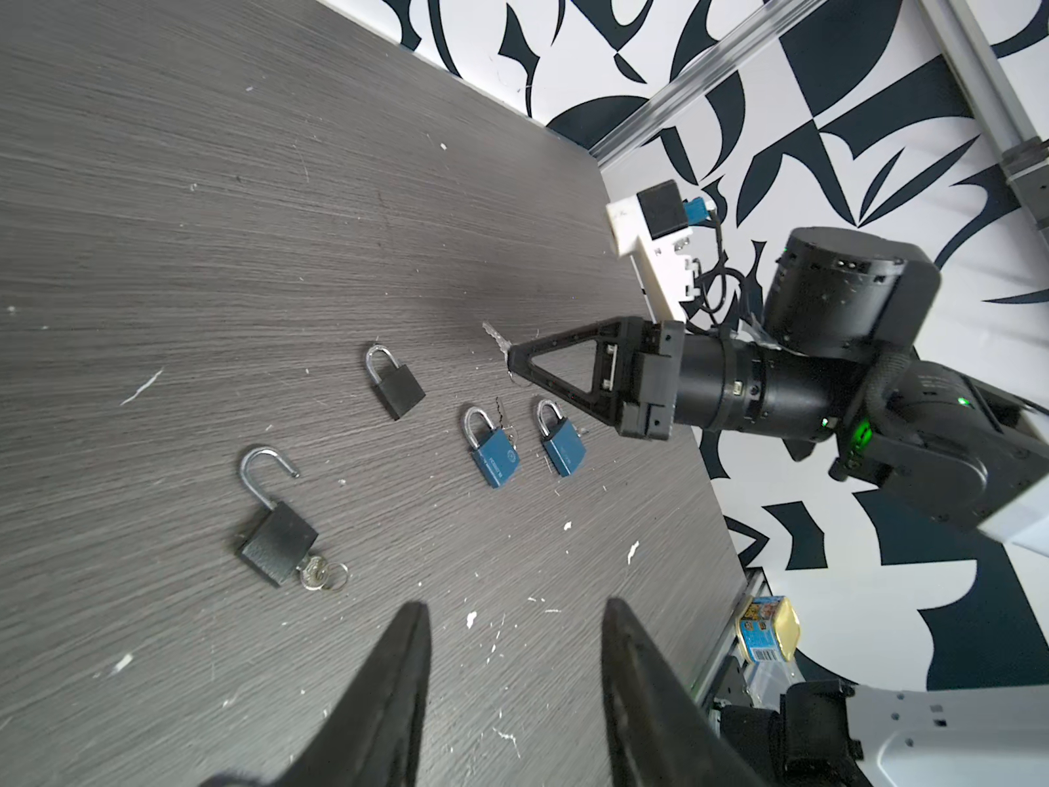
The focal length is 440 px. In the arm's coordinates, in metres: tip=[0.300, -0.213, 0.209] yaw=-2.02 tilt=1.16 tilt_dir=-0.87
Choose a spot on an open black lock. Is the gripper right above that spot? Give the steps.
Open black lock: at (277, 545)
Spot straight below the gripper: (229, 645)
Error right in the picture ~ 0.007 m
Error up in the picture ~ 0.042 m
Picture right, in the arm's axes = (cos(yaw), sin(yaw)) = (cos(-2.02), sin(-2.02)) = (-0.434, -0.901)
Picture up, in the arm's axes = (-sin(yaw), cos(yaw)) = (0.901, -0.434)
Move = error right * picture right + error up * picture up = 0.007 * (-0.434, -0.901) + 0.042 * (0.901, -0.434) = (0.035, -0.025) m
Target = tip + move = (0.300, -0.213) + (0.035, -0.025) = (0.335, -0.238) m
Distance to move = sqrt(0.035**2 + (-0.025)**2) = 0.043 m
Lined up (within 0.02 m)? 0.043 >= 0.02, so no
